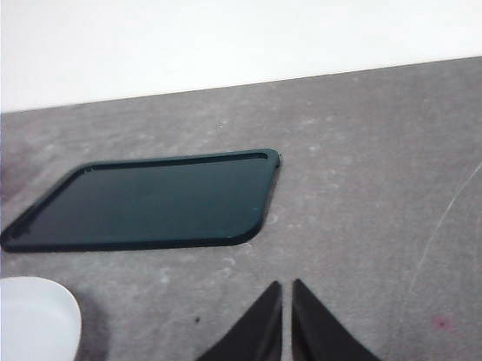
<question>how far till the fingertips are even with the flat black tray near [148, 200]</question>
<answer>280 millimeters</answer>
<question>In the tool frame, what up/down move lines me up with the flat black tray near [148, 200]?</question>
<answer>Down by 79 millimeters</answer>
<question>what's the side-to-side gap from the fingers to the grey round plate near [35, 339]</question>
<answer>Left by 175 millimeters</answer>
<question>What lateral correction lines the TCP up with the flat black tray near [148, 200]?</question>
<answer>Left by 144 millimeters</answer>
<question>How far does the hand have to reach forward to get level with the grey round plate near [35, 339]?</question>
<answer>116 millimeters</answer>
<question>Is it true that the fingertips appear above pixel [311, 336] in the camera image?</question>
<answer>Yes</answer>
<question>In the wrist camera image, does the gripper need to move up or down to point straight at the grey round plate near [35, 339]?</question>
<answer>Down</answer>
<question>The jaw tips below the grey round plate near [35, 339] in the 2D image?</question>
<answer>No</answer>
